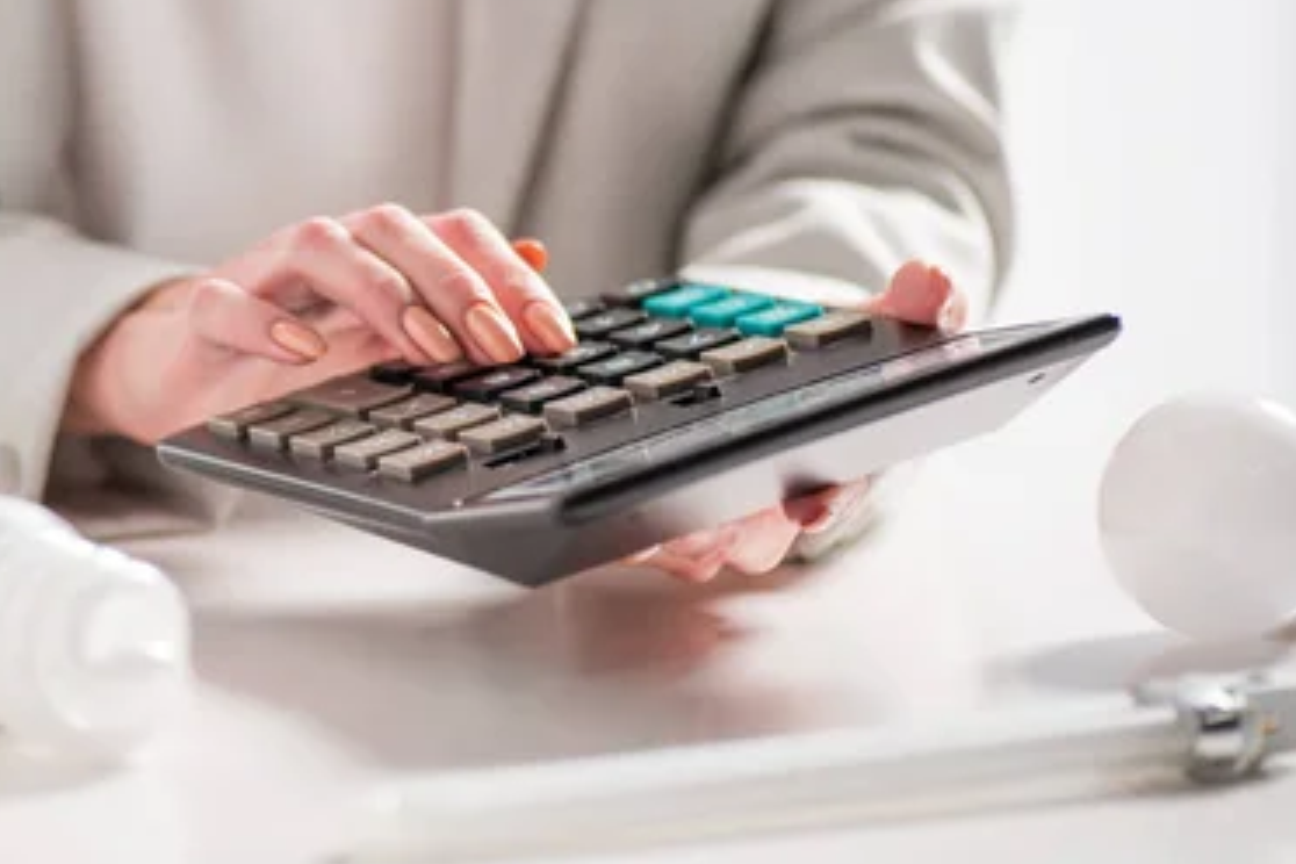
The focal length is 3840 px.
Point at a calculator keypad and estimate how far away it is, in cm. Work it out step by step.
Position in the image: (548, 391)
Edges: (221, 440), (862, 315)
Size in the image = sqrt((862 - 221)^2 + (440 - 315)^2) = 653 px
Actual size ≈ 14.2 cm
Depth = focal length * actual size / size in the image = 3840 * 14.2 / 653 = 83.5 cm
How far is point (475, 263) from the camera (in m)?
0.892
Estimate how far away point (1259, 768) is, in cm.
75.1
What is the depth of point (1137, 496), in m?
0.842
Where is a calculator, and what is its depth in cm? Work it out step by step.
Position in the image: (632, 426)
Edges: (165, 461), (1120, 329)
Size in the image = sqrt((1120 - 165)^2 + (461 - 329)^2) = 964 px
Actual size ≈ 20.3 cm
Depth = focal length * actual size / size in the image = 3840 * 20.3 / 964 = 80.9 cm
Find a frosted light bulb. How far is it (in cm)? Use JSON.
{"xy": [29, 625], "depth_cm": 74.5}
